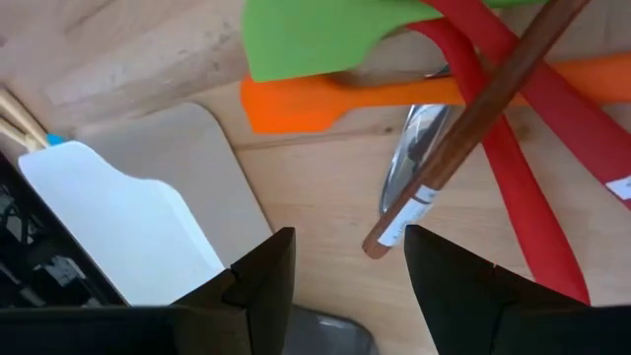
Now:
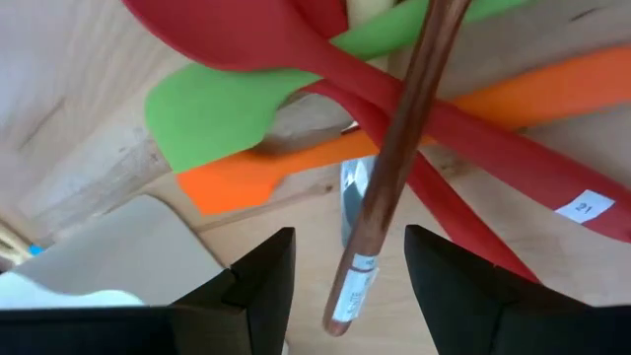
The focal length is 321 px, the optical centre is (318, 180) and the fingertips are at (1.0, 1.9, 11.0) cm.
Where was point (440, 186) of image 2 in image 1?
[510, 148]
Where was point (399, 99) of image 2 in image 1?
[508, 56]
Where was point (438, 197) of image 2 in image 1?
[504, 158]
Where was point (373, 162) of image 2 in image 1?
[443, 112]
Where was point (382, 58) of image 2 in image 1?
[501, 8]
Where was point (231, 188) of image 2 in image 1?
[294, 111]
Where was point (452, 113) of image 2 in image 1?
[553, 81]
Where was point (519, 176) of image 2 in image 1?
[586, 147]
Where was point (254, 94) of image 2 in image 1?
[366, 17]
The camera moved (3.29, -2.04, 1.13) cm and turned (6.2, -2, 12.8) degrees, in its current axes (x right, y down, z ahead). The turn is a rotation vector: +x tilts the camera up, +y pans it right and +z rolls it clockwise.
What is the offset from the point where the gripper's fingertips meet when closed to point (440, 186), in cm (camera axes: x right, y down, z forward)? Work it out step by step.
In image 1: (510, 148)
Lens distortion: small
Corrected for the turn = (510, 148) rotated by (-6.2, 2, -12.8) degrees = (515, 139)
Parallax in x = 515 - 440 = 75 px
Pixels from centre = 515 - 318 = 197 px
Depth = (focal length · move right - pixels from centre · move ahead) / parallax = (321 · 3.29 - 197 · 1.13) / 75 = (1056.09 - 222.61) / 75 = 833.48 / 75 = 11.1 cm
Right of the camera = (x - centre x) · depth / focal length = (440 - 318) · 11.1 / 321 = 4.2 cm
Down from the camera = (y - centre y) · depth / focal length = (186 - 180) · 11.1 / 321 = 0.2 cm
Offset = (right, down, depth) - fingertips = (4.2, 0.2, 11.1) - (1.0, 1.9, 11.0) = (3.2, -1.7, 0.1) cm
Between the fingers? maybe
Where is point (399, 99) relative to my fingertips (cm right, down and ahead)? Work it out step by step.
In image 1: (508, 56)
Lens distortion: small
Corrected for the turn = (508, 56) rotated by (-6.2, 2, -12.8) degrees = (487, 53)
Parallax in x = 487 - 399 = 88 px
Pixels from centre = 487 - 318 = 169 px
Depth = (focal length · move right - pixels from centre · move ahead) / parallax = (321 · 3.29 - 169 · 1.13) / 88 = (1056.09 - 190.97) / 88 = 865.12 / 88 = 9.8 cm
Right of the camera = (x - centre x) · depth / focal length = (399 - 318) · 9.8 / 321 = 2.5 cm
Down from the camera = (y - centre y) · depth / focal length = (99 - 180) · 9.8 / 321 = -2.5 cm
Offset = (right, down, depth) - fingertips = (2.5, -2.5, 9.8) - (1.0, 1.9, 11.0) = (1.5, -4.4, -1.2) cm
Between the fingers? no
